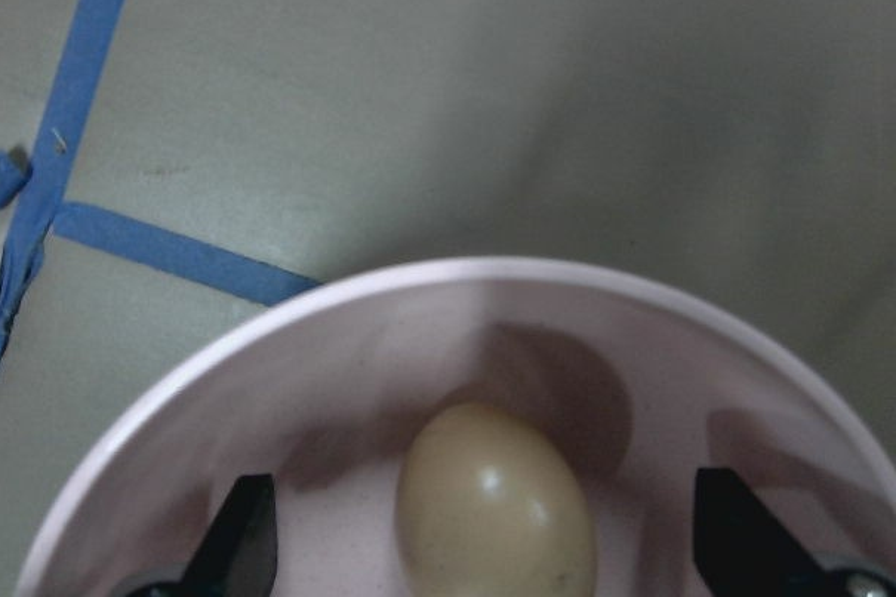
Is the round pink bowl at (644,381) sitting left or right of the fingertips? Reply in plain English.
The side of the gripper that the round pink bowl at (644,381) is on is the right.

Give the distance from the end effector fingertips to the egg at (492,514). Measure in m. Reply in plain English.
Distance from the claw tips to the egg at (492,514) is estimated at 0.020 meters.

